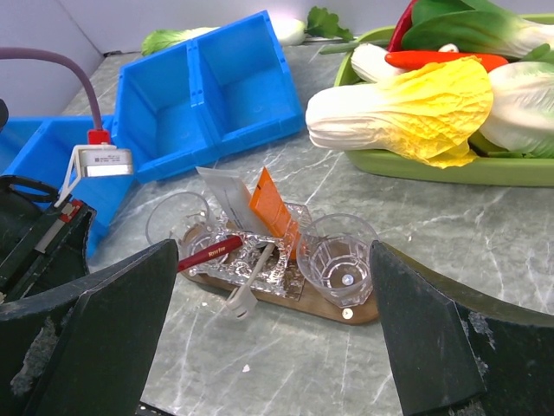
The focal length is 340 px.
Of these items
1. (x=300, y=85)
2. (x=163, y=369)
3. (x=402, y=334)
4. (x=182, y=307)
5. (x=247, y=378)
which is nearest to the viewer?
(x=402, y=334)

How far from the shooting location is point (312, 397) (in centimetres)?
37.8

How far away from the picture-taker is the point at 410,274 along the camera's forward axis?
0.101 metres

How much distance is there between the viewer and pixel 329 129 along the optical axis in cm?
40.7

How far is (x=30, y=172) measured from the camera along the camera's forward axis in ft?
1.927

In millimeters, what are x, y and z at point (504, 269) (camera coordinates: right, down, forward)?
(260, 75, 397)

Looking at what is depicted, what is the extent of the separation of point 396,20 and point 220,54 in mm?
354

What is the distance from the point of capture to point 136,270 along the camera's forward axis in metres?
0.109

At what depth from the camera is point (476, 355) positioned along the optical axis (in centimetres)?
6.6

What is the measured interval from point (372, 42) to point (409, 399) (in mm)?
571

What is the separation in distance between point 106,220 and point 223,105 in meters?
0.305

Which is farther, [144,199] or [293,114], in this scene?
[144,199]

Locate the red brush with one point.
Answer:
(210, 252)

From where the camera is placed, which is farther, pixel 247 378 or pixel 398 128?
pixel 247 378

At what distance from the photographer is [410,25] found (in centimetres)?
53.6

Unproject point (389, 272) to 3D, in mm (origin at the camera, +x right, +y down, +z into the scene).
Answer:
(38, 24, 121)

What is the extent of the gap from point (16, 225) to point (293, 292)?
28.3cm

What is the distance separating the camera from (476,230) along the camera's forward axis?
42.9 centimetres
